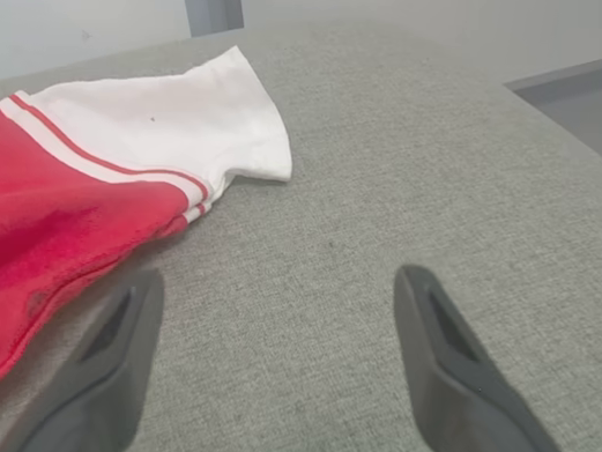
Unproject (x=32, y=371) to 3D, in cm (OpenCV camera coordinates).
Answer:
(-9.0, 4.9, 19.0)

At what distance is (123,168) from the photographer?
0.240 metres

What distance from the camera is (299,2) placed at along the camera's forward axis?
0.616m

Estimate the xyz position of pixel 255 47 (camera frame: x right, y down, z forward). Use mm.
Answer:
(-29, -115, 358)

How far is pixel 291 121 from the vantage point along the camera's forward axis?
0.292 meters

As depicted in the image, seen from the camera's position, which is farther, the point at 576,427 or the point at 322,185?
the point at 322,185

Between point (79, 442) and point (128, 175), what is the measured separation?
17.7 centimetres

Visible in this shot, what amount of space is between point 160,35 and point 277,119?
30.4 cm

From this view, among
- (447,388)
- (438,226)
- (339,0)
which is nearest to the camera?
(447,388)

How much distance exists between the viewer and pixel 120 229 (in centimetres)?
20.7

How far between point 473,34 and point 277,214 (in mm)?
607

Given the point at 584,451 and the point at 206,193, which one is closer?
the point at 584,451

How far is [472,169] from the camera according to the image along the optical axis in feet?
0.858

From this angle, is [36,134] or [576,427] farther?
[36,134]

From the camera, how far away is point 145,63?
35.2 centimetres

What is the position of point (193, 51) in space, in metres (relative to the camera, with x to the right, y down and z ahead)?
(-0.071, -0.115, 0.364)

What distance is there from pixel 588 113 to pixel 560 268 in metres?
0.832

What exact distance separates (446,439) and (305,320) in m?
0.120

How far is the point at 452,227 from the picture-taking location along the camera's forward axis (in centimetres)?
23.3

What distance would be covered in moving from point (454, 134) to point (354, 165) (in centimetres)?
5.8

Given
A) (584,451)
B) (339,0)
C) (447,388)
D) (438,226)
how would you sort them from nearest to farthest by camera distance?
1. (447,388)
2. (584,451)
3. (438,226)
4. (339,0)

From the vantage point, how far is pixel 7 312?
177 millimetres

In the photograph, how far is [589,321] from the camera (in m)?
0.199
